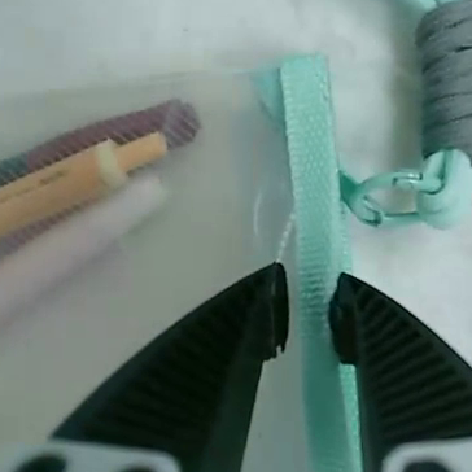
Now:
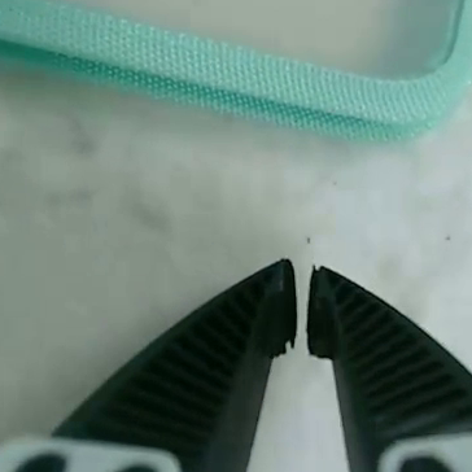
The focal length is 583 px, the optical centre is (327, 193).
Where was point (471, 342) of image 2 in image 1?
out of view
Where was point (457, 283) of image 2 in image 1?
out of view
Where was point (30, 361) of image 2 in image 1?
out of view
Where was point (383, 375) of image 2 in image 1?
on the gripper
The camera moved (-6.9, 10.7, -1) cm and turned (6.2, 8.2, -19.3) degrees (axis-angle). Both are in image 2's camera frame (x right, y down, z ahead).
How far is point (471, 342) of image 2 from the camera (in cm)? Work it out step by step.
Match in image 1: out of view, so can't triangulate
Depth ≈ 13.9 cm
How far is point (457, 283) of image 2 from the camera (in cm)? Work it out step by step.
Match in image 1: out of view, so can't triangulate
Depth ≈ 14.0 cm
